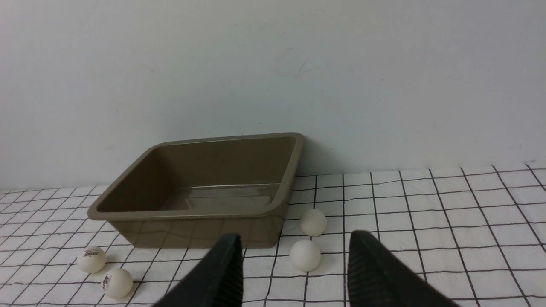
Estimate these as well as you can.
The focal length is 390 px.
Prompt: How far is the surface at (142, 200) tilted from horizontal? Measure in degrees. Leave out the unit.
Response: 82

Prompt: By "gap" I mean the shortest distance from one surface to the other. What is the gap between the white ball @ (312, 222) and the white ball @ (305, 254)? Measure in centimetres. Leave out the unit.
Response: 5

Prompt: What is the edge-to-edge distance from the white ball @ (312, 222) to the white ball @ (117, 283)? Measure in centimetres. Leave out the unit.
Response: 24

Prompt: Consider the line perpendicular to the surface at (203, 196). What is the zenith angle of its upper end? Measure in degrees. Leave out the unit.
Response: 1

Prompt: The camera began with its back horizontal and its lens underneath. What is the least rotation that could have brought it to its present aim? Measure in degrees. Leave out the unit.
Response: 62

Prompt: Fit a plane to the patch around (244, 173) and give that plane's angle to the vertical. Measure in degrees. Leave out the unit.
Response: 2

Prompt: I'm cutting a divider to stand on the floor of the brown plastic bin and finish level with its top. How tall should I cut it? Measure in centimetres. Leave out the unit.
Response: 9

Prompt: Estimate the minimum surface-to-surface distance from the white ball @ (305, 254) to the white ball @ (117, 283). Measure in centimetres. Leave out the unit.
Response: 22

